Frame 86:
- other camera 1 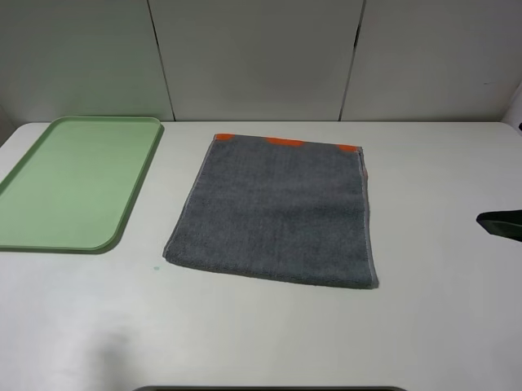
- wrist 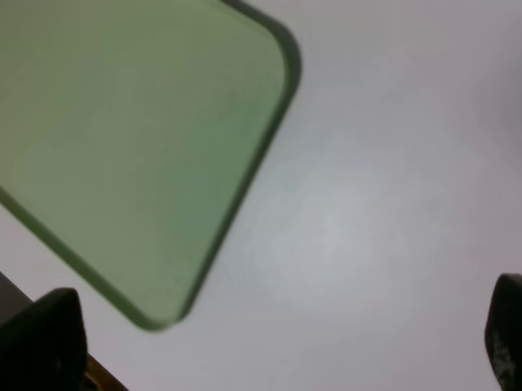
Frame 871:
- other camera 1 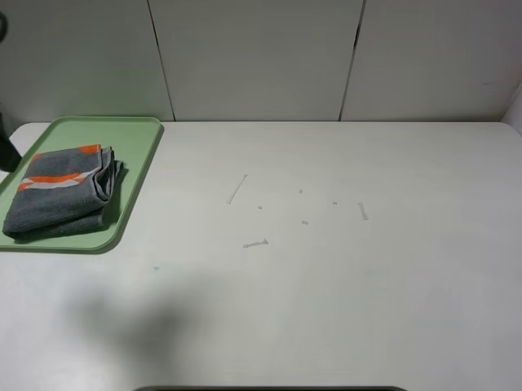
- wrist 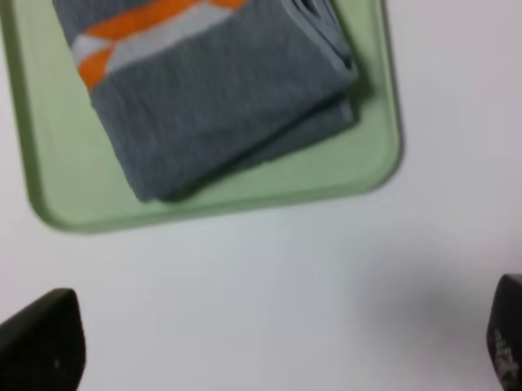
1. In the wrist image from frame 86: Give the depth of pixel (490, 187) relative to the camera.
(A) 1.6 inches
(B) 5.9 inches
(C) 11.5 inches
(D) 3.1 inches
C
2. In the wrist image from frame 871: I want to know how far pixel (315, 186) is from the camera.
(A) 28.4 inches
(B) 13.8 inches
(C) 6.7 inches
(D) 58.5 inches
B
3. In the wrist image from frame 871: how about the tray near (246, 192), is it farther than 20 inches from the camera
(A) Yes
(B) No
B
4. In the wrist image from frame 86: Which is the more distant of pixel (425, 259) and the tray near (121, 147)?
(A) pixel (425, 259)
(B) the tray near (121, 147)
B
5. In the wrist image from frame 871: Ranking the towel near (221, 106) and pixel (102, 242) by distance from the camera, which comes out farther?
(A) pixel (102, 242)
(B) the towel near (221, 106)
A
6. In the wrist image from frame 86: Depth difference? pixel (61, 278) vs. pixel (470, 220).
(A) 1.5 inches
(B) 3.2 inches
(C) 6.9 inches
C
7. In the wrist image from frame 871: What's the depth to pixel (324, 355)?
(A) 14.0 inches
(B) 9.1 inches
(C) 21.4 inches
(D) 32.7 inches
A
